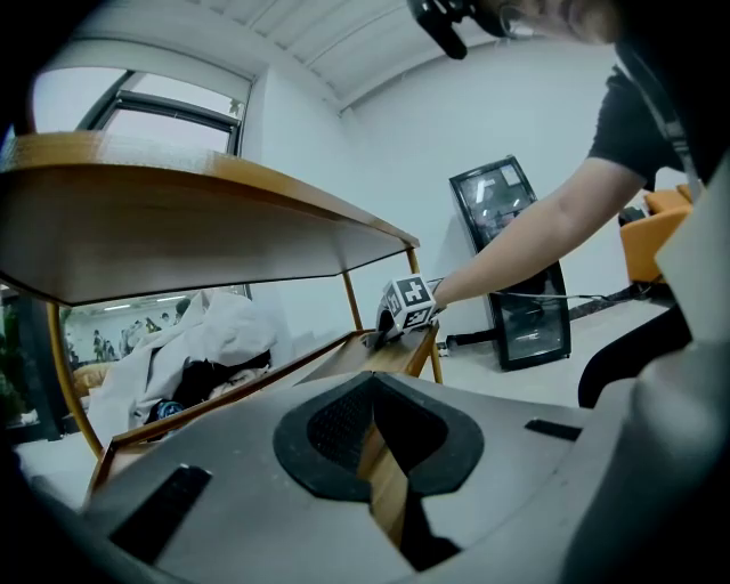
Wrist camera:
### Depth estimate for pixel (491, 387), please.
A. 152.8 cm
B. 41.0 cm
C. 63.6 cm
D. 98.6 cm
C

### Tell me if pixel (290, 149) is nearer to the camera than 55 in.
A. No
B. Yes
B

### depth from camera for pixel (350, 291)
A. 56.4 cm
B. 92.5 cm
A

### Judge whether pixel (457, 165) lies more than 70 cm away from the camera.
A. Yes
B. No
A

